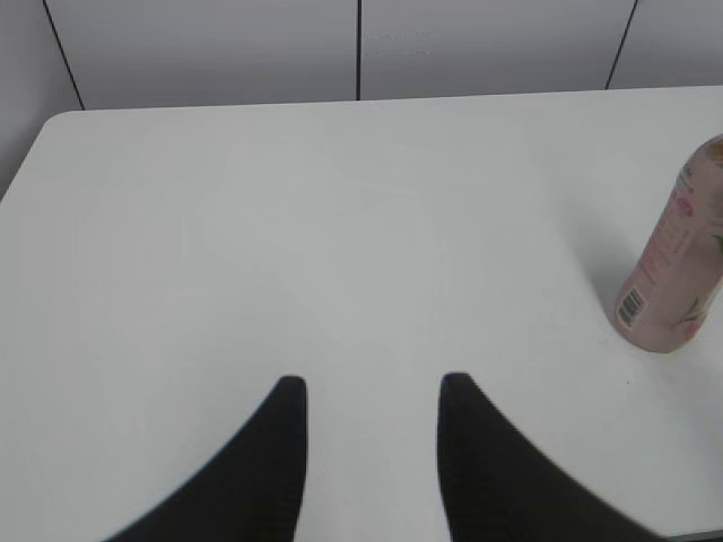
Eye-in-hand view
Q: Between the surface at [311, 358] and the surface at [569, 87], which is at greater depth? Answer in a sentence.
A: The more distant is the surface at [569, 87].
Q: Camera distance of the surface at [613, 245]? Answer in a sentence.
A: The surface at [613, 245] sits about 459 millimeters away.
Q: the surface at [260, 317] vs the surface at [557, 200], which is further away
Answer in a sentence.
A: The farther one is the surface at [557, 200].
